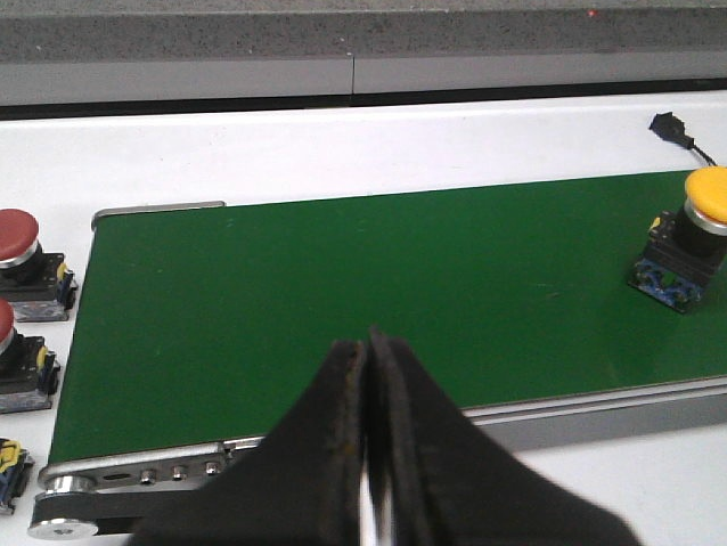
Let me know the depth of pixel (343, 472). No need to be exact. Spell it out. sixty-eight millimetres
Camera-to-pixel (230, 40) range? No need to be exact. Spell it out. four hundred fifty-five millimetres
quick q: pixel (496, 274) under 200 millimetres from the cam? no
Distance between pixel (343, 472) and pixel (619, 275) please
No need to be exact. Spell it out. three hundred two millimetres
